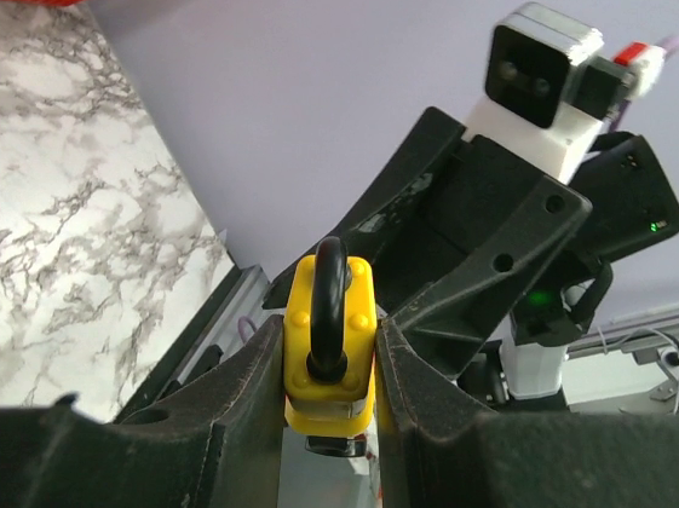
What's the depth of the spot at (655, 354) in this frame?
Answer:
Roughly 71.5 cm
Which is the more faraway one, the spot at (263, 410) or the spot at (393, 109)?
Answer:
The spot at (393, 109)
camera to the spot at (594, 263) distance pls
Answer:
Roughly 29.5 cm
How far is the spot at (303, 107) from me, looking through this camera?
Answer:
Roughly 68.5 cm
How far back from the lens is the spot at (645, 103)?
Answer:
Roughly 59.2 cm
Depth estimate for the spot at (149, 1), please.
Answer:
Roughly 65.7 cm
